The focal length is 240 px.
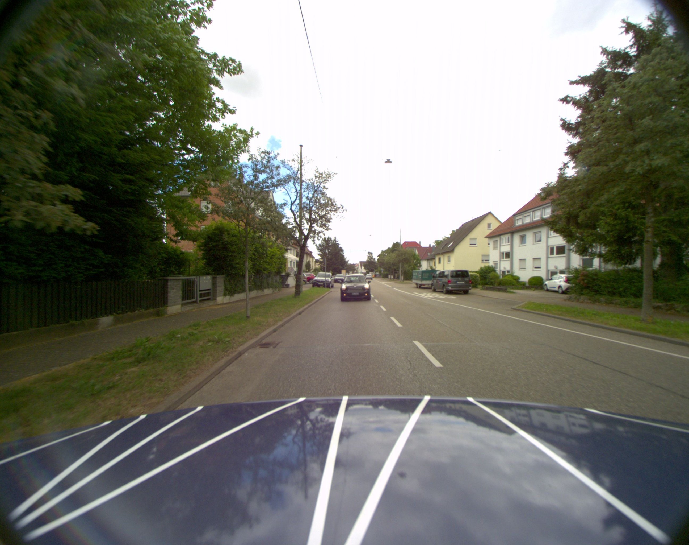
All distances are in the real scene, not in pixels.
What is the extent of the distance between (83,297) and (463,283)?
2008cm

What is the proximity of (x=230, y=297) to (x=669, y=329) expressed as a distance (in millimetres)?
15380

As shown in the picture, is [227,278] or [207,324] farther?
[227,278]

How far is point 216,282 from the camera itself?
35.3 feet

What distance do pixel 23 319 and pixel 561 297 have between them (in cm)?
2372

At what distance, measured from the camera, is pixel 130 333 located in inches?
243

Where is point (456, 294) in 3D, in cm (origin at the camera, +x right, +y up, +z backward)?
(915, -156, -1996)

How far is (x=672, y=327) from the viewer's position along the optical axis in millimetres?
6701

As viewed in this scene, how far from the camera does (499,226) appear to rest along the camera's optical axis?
33.3 meters

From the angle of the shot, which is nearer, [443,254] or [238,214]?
[238,214]

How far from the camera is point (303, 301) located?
13117 mm

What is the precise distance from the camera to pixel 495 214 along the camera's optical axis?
3989 cm

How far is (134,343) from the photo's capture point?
5356 millimetres

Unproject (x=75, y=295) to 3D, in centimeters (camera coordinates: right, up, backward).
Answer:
(-605, -45, -541)

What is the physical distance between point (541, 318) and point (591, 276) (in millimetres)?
5156

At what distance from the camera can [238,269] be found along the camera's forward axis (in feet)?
39.8

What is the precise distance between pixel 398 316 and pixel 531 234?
25.3 metres

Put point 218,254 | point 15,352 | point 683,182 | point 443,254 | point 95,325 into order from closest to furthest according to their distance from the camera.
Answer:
1. point 15,352
2. point 95,325
3. point 683,182
4. point 218,254
5. point 443,254

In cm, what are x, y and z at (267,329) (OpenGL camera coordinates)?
(-228, -159, -705)

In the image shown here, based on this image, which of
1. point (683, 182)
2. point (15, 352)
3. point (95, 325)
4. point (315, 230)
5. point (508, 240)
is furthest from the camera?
point (508, 240)

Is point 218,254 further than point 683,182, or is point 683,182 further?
point 218,254

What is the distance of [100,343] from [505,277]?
33.1 metres

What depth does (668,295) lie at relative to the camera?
908 cm
